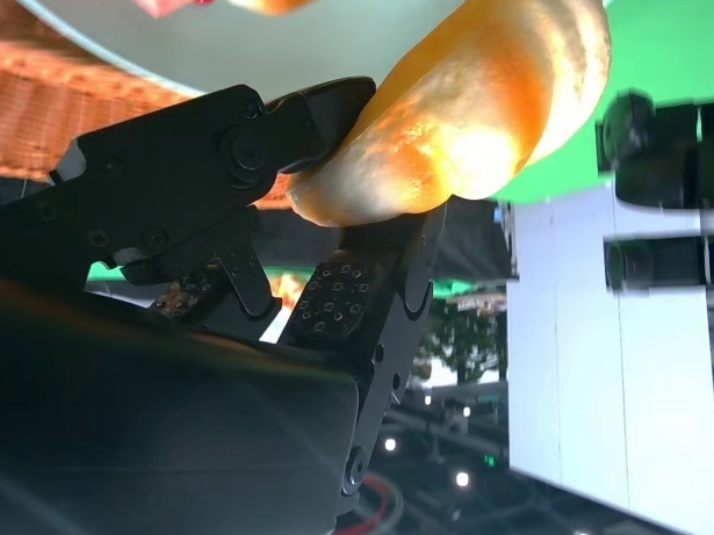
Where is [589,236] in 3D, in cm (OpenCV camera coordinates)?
(112.0, -15.1, 215.9)

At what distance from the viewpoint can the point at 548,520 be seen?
163.90 inches

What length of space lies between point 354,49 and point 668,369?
7.017 ft

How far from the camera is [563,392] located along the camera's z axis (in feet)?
7.679

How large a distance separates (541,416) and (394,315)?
106.79 inches

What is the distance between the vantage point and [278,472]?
66mm

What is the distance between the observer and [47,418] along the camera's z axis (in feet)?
0.147

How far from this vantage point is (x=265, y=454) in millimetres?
63

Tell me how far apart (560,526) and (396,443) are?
1.679 metres

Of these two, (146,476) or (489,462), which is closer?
(146,476)

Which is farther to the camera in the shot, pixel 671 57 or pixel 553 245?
pixel 553 245

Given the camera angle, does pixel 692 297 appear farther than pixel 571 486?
No

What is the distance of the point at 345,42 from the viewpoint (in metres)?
0.230

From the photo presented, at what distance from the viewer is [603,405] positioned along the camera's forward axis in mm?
2131

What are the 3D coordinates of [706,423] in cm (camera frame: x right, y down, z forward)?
(136.2, 60.7, 173.5)

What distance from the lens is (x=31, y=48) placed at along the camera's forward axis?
0.200 meters

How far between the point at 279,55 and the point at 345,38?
37 mm

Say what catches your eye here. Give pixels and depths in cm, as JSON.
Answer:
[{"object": "roll", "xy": [473, 103], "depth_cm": 9.0}, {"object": "bowl", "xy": [276, 44], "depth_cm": 21.6}]
